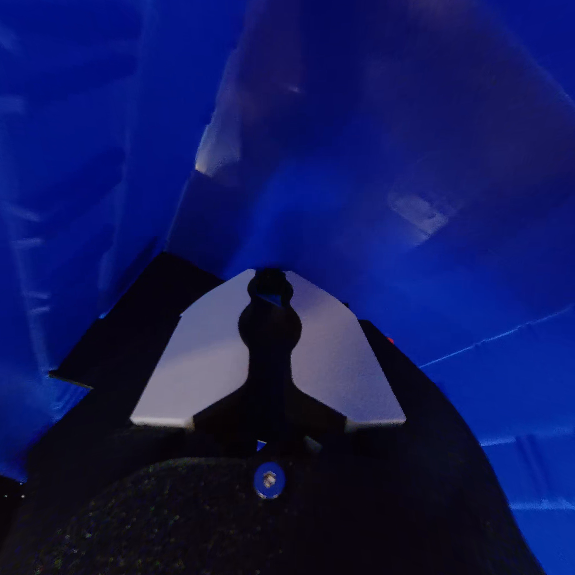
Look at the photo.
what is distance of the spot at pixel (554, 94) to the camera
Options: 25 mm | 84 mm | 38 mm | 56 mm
84 mm

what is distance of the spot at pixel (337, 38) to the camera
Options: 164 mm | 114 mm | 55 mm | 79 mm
79 mm

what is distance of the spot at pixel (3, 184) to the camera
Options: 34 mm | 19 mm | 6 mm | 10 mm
34 mm

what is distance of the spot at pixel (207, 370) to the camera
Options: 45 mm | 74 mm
74 mm

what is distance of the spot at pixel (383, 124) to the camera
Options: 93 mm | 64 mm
93 mm

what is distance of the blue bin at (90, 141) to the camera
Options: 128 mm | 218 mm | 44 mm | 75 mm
44 mm

